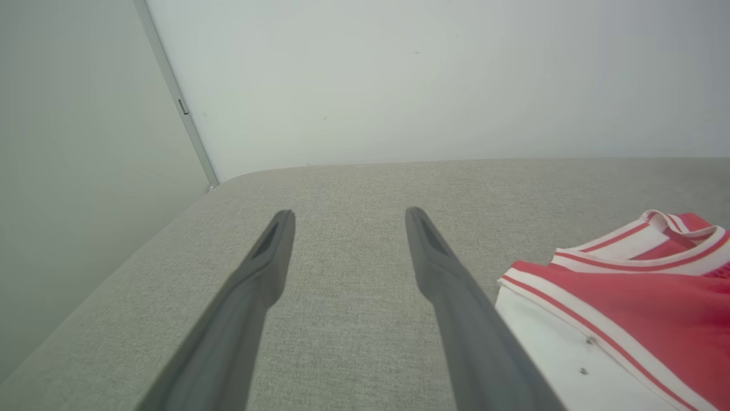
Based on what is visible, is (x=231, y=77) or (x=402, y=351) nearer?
(x=402, y=351)

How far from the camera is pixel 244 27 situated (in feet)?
1.882

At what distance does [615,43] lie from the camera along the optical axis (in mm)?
492

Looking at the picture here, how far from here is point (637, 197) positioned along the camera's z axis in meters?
0.314

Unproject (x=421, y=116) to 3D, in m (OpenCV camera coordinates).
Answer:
(0.124, -0.178, 0.615)

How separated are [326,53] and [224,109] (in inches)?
11.50

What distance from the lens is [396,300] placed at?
232 mm

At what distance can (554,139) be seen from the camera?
1.946 ft

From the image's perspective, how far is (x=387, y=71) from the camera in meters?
0.580

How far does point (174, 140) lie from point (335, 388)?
2.244 feet

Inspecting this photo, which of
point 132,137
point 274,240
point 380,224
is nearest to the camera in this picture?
point 274,240

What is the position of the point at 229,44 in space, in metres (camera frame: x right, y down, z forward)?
(-0.293, -0.330, 0.595)

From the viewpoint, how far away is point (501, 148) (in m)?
0.620

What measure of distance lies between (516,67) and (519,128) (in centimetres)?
12.5

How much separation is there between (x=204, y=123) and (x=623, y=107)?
37.15 inches

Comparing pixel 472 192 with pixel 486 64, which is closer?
pixel 472 192

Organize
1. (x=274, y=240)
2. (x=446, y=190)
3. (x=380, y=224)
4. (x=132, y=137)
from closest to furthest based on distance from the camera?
(x=274, y=240) → (x=380, y=224) → (x=446, y=190) → (x=132, y=137)

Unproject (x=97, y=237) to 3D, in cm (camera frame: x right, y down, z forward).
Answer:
(-47.7, 7.2, 47.8)

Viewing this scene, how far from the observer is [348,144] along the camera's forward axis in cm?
67.5

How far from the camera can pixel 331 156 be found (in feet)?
2.284

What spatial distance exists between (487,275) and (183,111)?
0.750 m

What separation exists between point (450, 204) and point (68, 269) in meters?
0.604

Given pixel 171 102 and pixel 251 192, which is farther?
pixel 171 102
